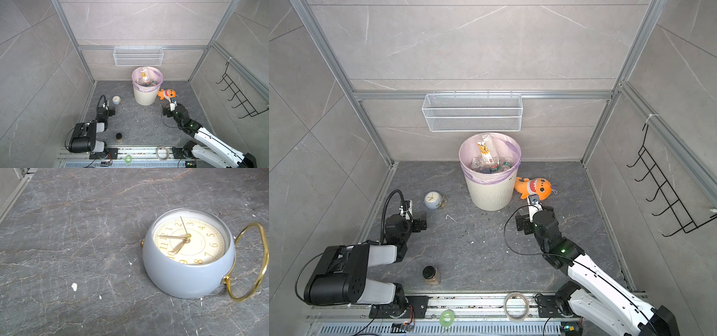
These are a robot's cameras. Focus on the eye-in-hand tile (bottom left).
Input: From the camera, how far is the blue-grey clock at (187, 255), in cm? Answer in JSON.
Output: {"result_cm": 15.0}
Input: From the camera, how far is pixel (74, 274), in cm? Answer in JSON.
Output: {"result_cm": 19.2}
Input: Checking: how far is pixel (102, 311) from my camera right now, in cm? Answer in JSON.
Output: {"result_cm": 16.5}
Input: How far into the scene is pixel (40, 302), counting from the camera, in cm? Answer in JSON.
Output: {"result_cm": 17.1}
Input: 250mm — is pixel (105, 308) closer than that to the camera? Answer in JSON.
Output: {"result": true}
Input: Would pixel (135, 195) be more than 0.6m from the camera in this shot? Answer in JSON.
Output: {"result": false}
